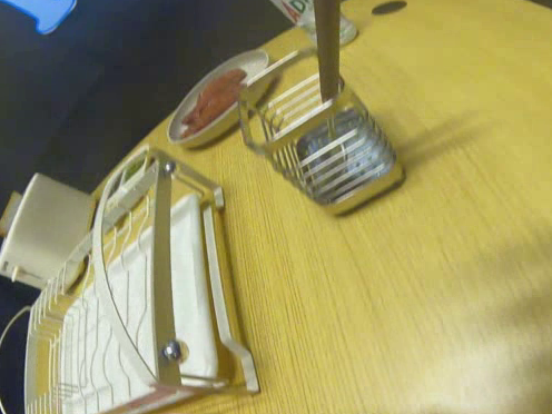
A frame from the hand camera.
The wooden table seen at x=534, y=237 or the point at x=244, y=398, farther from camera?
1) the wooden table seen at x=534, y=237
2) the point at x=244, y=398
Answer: 2
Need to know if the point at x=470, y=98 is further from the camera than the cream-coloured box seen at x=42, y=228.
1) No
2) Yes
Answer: 1
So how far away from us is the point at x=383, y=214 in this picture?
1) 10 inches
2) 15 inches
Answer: 1
